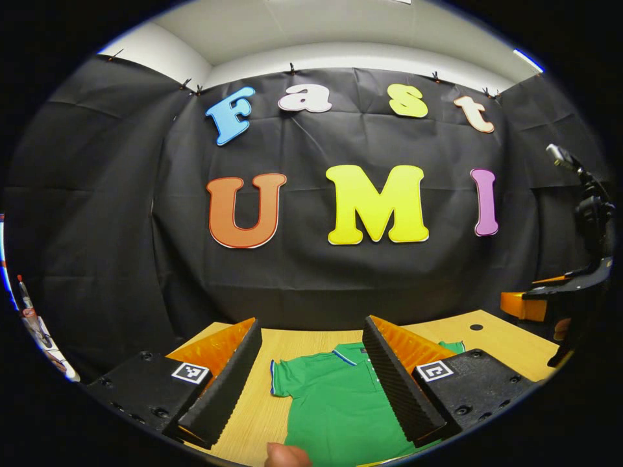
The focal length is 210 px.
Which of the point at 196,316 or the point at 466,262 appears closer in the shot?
the point at 466,262

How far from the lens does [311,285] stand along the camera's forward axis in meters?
0.63

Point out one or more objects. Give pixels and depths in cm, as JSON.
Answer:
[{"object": "table", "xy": [289, 344], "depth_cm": 52.1}]

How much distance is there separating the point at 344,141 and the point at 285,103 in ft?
1.18

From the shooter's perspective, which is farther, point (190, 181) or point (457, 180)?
point (190, 181)

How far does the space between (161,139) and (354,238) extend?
3.212 ft

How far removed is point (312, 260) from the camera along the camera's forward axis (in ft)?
2.10

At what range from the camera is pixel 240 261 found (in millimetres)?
660

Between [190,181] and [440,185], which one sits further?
[190,181]

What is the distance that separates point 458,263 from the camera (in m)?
0.57

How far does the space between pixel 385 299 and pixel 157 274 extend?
0.83 meters

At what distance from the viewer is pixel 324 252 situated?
2.088 feet

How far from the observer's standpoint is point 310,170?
69.4 cm

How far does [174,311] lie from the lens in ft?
2.10

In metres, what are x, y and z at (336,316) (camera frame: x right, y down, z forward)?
(0.080, 0.302, 0.617)

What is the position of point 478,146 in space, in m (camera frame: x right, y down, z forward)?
(0.671, -0.408, 0.562)

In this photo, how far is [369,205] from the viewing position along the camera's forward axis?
63.9 cm

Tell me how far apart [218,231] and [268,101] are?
693 mm
